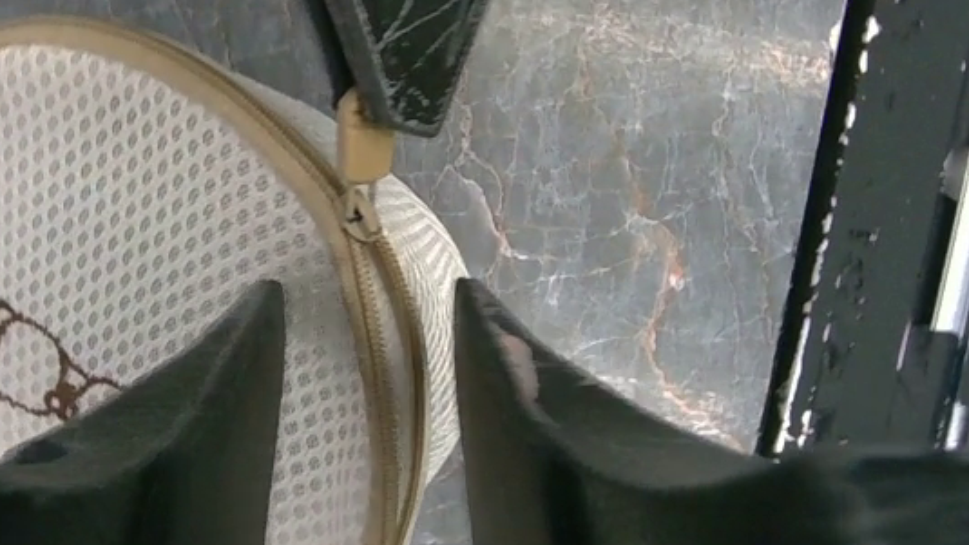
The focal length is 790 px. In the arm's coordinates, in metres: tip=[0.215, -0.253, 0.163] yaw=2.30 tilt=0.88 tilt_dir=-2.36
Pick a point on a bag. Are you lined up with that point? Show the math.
Bag: at (89, 181)
Spot straight below the gripper: (366, 295)
Gap right in the image ≈ -0.059 m
Gap up in the image ≈ 0.023 m
Image right, in the arm's axes = (cos(yaw), sin(yaw)) = (cos(2.30), sin(2.30)) = (-0.666, 0.746)
Image up, in the arm's axes = (-sin(yaw), cos(yaw)) = (-0.746, -0.666)
Move = gap right × image right + gap up × image up = -0.059 × (-0.666, 0.746) + 0.023 × (-0.746, -0.666) = (0.022, -0.059) m
Goal = tip + move = (0.215, -0.253) + (0.022, -0.059) = (0.237, -0.312) m
Distance to move = √(0.022² + (-0.059)²) = 0.063 m
Lined up (within 0.02 m)? 0.063 ≥ 0.02, so no
